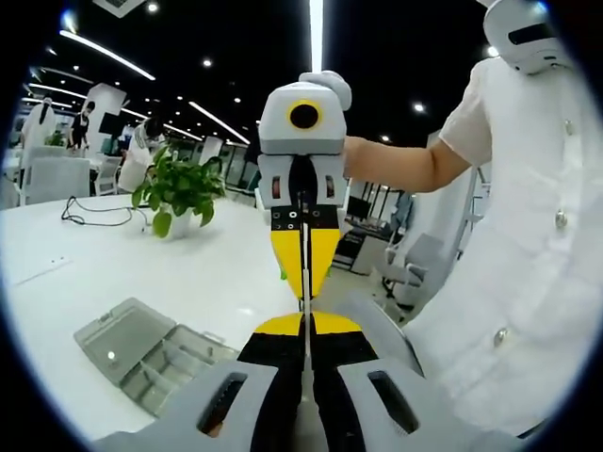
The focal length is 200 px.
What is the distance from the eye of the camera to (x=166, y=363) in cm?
18.0

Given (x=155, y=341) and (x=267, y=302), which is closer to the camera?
(x=155, y=341)

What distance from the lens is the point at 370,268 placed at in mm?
3074

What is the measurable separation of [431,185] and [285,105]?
1.026ft

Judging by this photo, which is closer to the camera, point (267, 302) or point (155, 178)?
point (267, 302)

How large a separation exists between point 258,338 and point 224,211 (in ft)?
4.49

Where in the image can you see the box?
(151, 354)

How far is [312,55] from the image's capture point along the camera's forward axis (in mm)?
1684

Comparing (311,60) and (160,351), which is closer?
(160,351)

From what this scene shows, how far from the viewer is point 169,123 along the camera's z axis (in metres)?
4.31

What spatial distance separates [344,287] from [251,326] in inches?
89.91

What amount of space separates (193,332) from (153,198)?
1.634 feet

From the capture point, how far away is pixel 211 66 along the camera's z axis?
99.33 inches

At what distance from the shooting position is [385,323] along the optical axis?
0.798 feet

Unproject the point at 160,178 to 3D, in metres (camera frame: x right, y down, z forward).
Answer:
(-0.502, -0.159, 0.538)

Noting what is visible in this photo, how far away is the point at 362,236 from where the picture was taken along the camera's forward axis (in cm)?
310.5

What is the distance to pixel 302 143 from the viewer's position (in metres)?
0.17

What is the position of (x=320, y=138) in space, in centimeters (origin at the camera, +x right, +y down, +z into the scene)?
(1.3, -7.5, 16.3)
